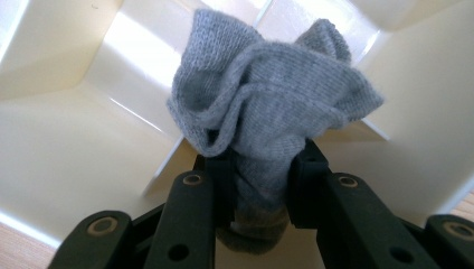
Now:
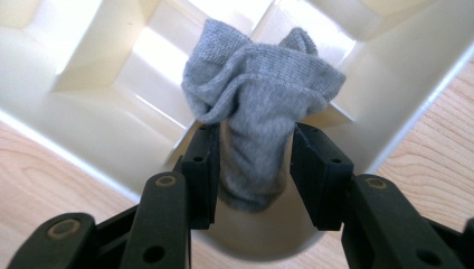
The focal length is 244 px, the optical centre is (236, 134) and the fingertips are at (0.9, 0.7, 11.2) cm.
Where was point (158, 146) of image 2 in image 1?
[137, 168]
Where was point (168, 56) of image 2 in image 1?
[149, 49]
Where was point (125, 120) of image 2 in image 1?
[95, 135]
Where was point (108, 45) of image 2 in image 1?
[66, 36]
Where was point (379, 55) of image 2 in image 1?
[413, 51]
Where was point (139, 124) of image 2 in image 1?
[114, 138]
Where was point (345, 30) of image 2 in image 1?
[367, 17]
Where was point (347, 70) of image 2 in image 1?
[368, 67]
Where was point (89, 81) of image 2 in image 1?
[43, 83]
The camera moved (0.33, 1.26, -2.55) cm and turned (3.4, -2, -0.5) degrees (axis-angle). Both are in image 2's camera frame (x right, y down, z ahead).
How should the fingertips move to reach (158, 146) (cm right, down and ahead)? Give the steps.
In image 1: (137, 168)
Lens distortion: small
With the camera's turn undone = (137, 168) rotated by (-3.4, 2, 0.5) degrees = (146, 182)
Shift in y = 182 − 146 = 36 px
Pixels from centre = 182 − 134 = 48 px
Depth = (focal length × move down − pixels from centre × move ahead) ÷ shift = (244 × 1.26 − 48 × (-2.55)) ÷ 36 = (307.44 − (-122.4)) ÷ 36 = 429.84 ÷ 36 = 11.9 cm
Right of the camera = (x − centre x) × depth ÷ focal length = (158 − 236) × 11.9 ÷ 244 = -3.8 cm
Down from the camera = (y − centre y) × depth ÷ focal length = (146 − 134) × 11.9 ÷ 244 = 0.6 cm
Offset = (right, down, depth) − fingertips = (-3.8, 0.6, 11.9) − (0.9, 0.7, 11.2) = (-4.7, -0.1, 0.7) cm
Would closing now pinch that exact spot? maybe
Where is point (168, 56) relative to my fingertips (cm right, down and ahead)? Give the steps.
In image 1: (149, 49)
Lens distortion: small
With the camera's turn undone = (149, 49) rotated by (-3.4, 2, 0.5) degrees = (161, 65)
Shift in y = 65 − 56 = 9 px, too small to triangulate
Depth by eye ≈ 14.5 cm
Right of the camera = (x − centre x) × depth ÷ focal length = (168 − 236) × 14.5 ÷ 244 = -4.0 cm
Down from the camera = (y − centre y) × depth ÷ focal length = (56 − 134) × 14.5 ÷ 244 = -4.6 cm
Offset = (right, down, depth) − fingertips = (-4.0, -4.6, 14.5) − (0.9, 0.7, 11.2) = (-4.9, -5.3, 3.3) cm
Would closing now pinch that exact spot? no
